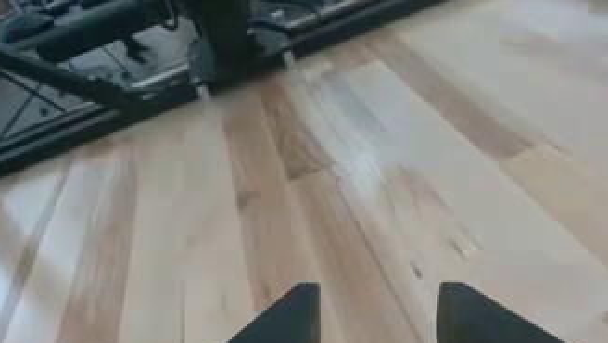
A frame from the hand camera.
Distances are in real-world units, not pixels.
A straight line from the spot at (495,293) to the spot at (542,78) would be 10 in long.
The distance between the camera and the spot at (19,342) comes out to 16 in.
Comparing how far the spot at (542,78) and the spot at (495,293) are from the camera, the farther is the spot at (542,78).
From the lens, the spot at (440,36) is about 25 in away.
For the spot at (171,154) versus the spot at (343,39), closer to the camera is the spot at (171,154).
The spot at (429,76) is at a depth of 22 in.
